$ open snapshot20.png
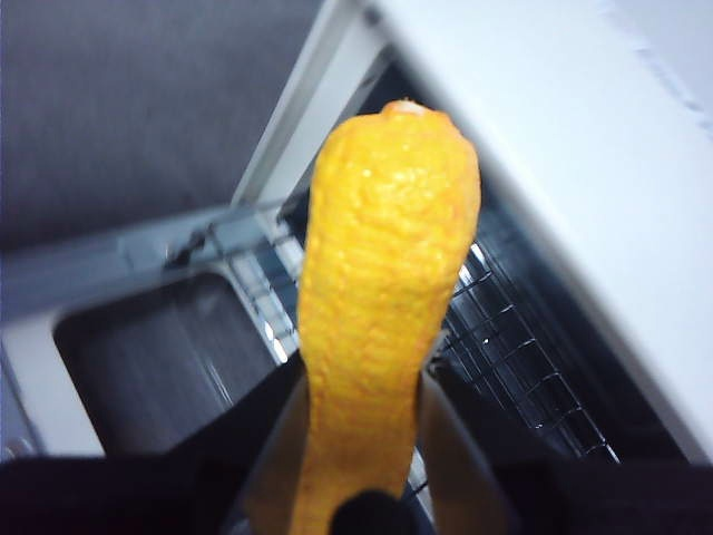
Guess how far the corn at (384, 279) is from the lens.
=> ~0.101 m
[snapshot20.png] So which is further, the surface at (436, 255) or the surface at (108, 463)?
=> The surface at (436, 255)
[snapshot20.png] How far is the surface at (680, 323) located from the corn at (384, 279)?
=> ~0.127 m
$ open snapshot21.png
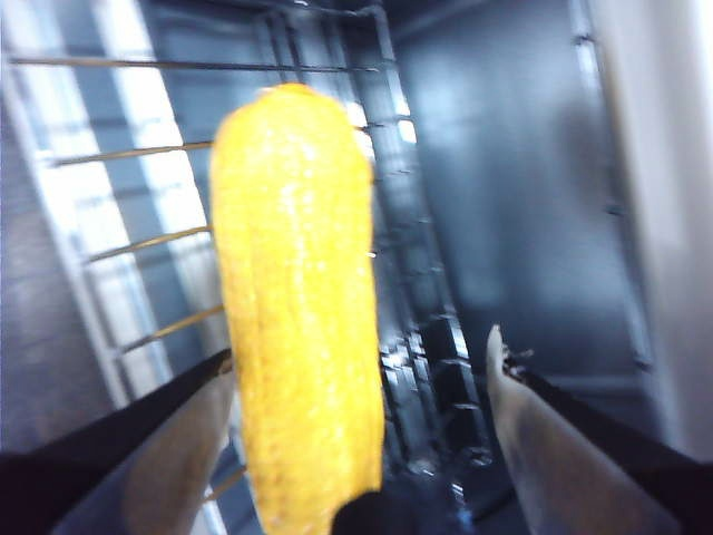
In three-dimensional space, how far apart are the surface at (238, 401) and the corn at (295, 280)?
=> ~0.045 m
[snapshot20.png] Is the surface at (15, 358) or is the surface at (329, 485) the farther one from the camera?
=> The surface at (15, 358)
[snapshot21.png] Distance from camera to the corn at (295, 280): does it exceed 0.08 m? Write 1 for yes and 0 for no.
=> 1
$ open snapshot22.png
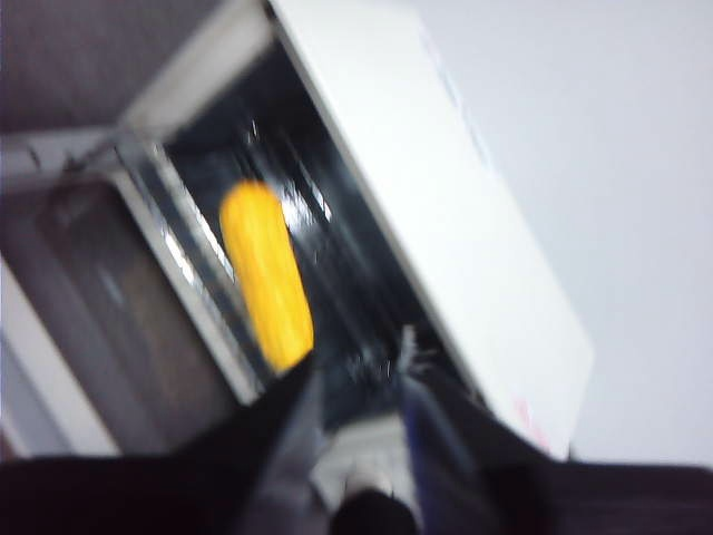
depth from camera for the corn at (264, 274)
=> ~0.321 m
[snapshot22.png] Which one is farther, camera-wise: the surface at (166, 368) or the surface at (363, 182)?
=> The surface at (166, 368)
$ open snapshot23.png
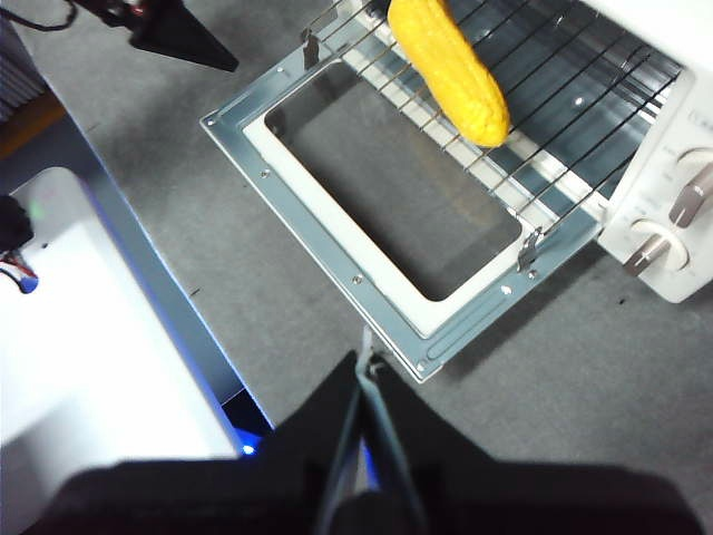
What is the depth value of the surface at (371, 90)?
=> ~0.464 m
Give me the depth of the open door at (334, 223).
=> ~0.382 m
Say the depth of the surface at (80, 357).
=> ~0.419 m
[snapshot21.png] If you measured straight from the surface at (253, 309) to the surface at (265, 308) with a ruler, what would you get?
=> ~0.004 m
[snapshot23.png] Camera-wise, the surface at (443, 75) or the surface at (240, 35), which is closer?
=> The surface at (443, 75)
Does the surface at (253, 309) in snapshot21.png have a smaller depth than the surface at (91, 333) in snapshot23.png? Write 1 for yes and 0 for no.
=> 1
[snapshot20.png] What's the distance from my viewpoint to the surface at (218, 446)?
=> ~0.082 m
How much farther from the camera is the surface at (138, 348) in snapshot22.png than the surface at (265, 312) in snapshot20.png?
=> 0.047 m
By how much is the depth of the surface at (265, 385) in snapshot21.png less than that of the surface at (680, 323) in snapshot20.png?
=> 0.043 m
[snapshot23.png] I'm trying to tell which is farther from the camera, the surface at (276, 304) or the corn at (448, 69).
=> The surface at (276, 304)
